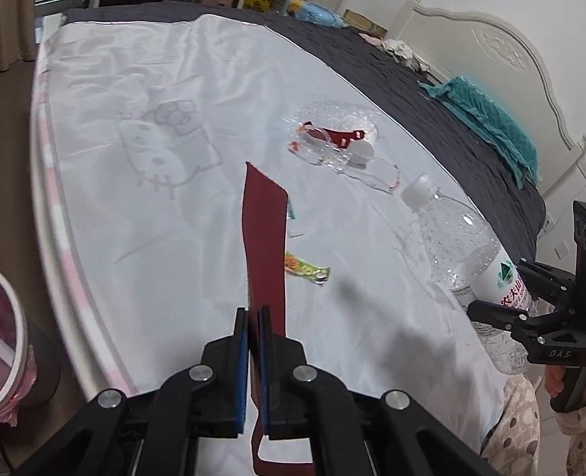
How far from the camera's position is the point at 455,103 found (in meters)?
1.210

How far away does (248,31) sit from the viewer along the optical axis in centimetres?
72.9

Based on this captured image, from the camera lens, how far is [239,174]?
334mm

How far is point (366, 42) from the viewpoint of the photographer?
4.793ft

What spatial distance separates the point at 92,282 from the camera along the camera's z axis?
0.167m

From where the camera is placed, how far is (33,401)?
34.2 centimetres

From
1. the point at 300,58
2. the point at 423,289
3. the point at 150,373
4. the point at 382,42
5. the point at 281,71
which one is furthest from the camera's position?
the point at 382,42

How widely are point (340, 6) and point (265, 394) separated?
2631mm

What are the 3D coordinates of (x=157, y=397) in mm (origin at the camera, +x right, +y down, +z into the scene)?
(-34, 41, 61)

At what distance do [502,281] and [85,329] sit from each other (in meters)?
0.304

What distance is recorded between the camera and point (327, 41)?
40.34 inches

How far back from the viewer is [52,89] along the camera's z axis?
10.29 inches

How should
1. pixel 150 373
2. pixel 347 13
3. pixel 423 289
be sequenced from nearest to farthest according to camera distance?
pixel 150 373 < pixel 423 289 < pixel 347 13

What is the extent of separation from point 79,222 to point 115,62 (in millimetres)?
384

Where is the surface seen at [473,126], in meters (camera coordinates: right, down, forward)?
(0.918, -0.557, 1.182)

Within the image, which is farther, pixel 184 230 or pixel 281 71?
pixel 281 71

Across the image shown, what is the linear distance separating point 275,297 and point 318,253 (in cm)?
20.5

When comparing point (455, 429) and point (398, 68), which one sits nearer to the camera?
point (455, 429)

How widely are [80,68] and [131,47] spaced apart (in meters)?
0.161

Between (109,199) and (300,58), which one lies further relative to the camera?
(300,58)

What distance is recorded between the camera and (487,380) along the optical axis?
315 mm

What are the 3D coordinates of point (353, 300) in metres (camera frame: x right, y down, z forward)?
(0.065, 0.065, 0.297)

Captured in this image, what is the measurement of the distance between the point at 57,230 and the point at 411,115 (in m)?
0.934
